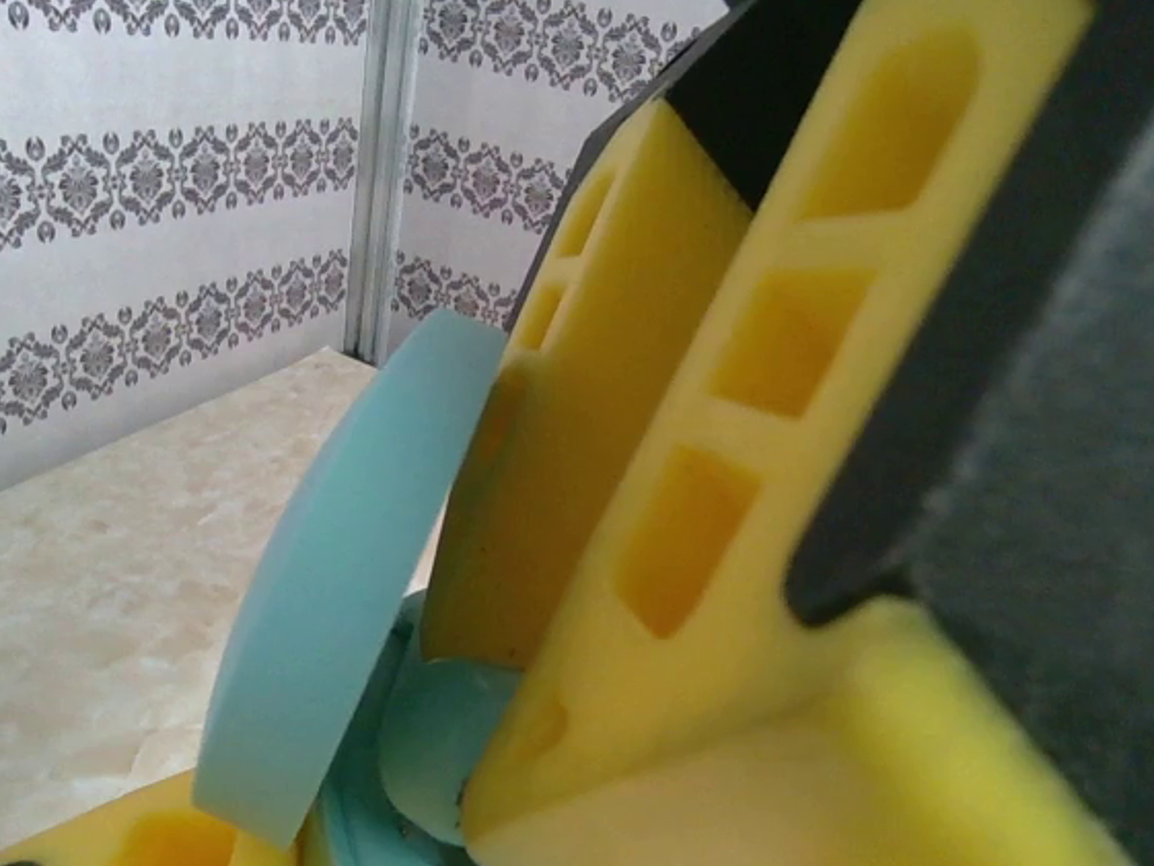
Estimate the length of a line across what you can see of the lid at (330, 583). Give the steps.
True size ≈ 4.9 cm
Edges: (228, 819), (448, 313)
Apparent size = √((448 - 228)² + (819 - 313)²) = 552 px
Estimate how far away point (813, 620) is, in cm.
3.3
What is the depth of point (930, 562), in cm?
2.9
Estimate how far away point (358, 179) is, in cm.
84.8
